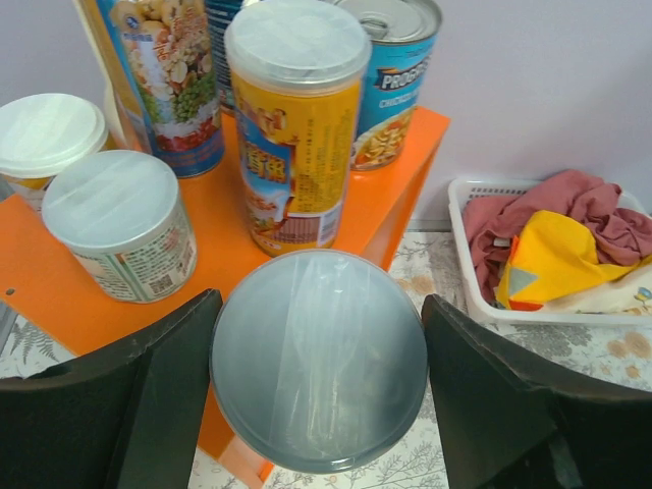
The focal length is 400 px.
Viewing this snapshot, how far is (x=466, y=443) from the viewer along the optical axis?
97 mm

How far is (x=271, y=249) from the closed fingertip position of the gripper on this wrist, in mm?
127

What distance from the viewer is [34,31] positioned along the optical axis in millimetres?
443

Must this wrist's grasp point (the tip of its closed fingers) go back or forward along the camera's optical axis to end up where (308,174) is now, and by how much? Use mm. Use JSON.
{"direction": "forward", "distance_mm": 60}

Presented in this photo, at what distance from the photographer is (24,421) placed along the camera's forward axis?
5.3cm

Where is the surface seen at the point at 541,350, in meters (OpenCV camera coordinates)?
(0.340, 0.161, 0.627)

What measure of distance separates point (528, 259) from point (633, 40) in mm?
306

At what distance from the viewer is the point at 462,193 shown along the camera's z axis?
27.06 inches

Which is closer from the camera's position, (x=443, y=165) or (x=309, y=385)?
(x=309, y=385)

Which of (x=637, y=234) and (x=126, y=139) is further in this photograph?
(x=637, y=234)

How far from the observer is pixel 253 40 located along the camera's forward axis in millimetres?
170

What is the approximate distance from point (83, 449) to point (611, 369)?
75.5 cm

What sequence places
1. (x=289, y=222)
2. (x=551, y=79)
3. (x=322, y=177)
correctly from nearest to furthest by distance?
(x=322, y=177), (x=289, y=222), (x=551, y=79)

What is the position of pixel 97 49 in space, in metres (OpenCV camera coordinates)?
(-0.144, -0.125, 0.244)

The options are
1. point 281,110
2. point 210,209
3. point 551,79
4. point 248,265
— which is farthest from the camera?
point 551,79

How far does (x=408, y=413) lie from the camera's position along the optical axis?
12.8 cm

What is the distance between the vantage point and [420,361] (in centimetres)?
13.4

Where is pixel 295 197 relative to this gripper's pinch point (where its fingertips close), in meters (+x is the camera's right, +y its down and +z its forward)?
(-0.015, -0.049, 0.077)

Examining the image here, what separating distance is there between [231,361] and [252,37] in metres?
0.135

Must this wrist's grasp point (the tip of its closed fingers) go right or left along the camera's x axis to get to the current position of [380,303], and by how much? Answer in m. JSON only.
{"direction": "right", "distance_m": 0.022}

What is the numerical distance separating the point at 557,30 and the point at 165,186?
1.664 ft

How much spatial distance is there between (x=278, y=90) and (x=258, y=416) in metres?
0.127

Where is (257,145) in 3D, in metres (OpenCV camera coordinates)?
(-0.035, -0.052, 0.196)

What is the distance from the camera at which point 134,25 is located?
0.696 feet

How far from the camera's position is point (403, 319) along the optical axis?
0.139 m

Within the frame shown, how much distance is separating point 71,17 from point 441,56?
0.431 metres
